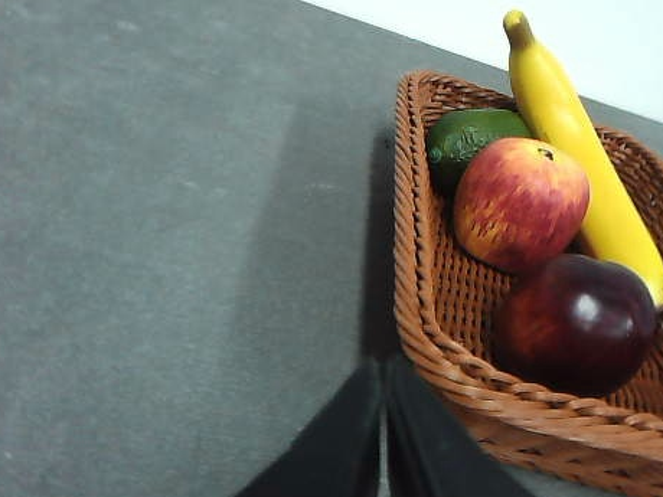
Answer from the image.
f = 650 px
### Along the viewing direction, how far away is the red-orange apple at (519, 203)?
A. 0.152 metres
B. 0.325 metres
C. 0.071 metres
B. 0.325 metres

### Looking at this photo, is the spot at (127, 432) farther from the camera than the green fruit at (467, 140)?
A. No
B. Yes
A. No

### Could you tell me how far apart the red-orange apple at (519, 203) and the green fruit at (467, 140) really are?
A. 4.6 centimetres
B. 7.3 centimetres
B. 7.3 centimetres

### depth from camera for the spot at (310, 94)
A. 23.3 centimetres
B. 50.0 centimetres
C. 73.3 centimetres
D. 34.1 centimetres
B. 50.0 centimetres

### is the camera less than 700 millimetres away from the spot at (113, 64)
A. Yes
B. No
A. Yes

